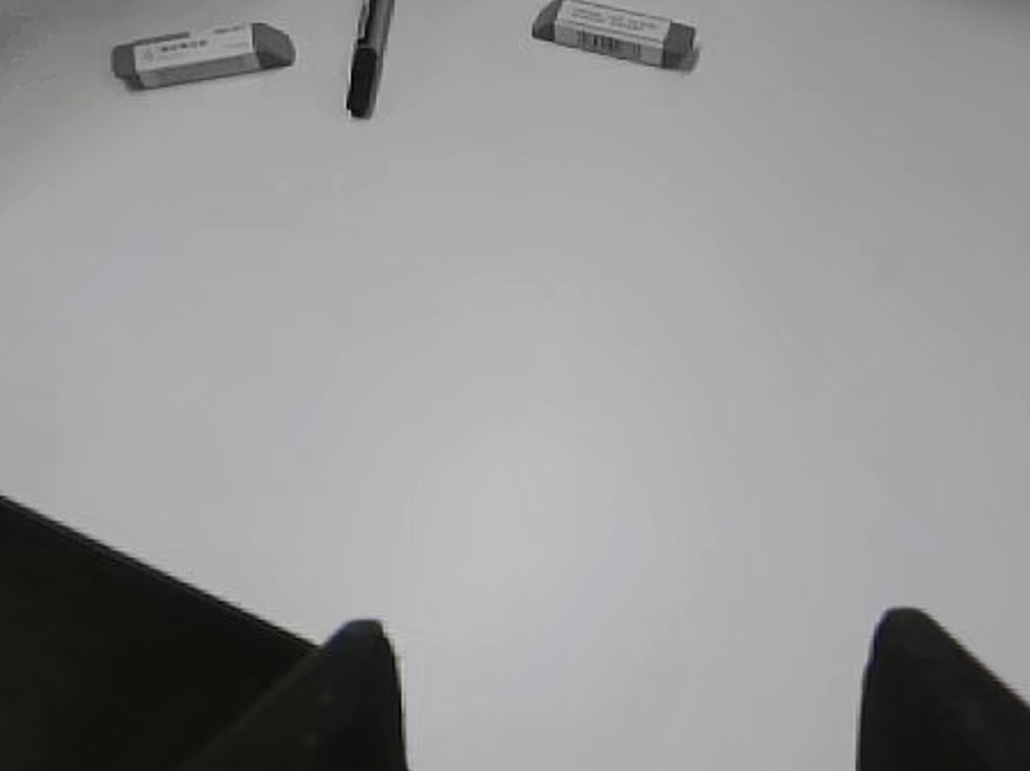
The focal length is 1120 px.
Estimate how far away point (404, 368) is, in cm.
38.4
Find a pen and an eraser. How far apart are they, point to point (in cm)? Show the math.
Pen: at (377, 40), depth ≈ 43.8 cm
Eraser: at (228, 51), depth ≈ 42.9 cm
Difference across the image ≈ 5.5 cm
Depth difference = 43.8 - 42.9 = 0.9 cm
Distance = √(difference across the image² + depth difference²) = √(5.5² + 0.9²) = 5.6 cm
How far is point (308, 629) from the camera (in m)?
0.34
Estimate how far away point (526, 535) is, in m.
0.36
